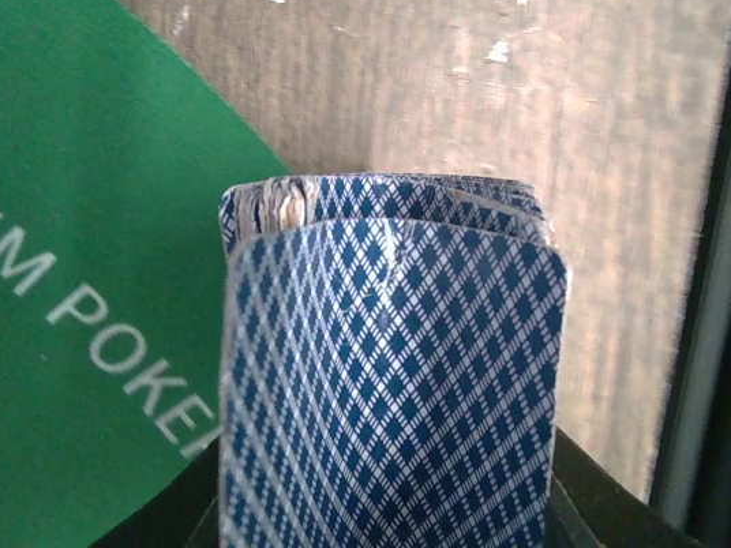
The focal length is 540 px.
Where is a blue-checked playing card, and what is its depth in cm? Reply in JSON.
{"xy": [396, 310], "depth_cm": 6.5}
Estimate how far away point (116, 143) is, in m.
0.098
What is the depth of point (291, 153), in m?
0.106
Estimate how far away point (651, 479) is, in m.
0.139
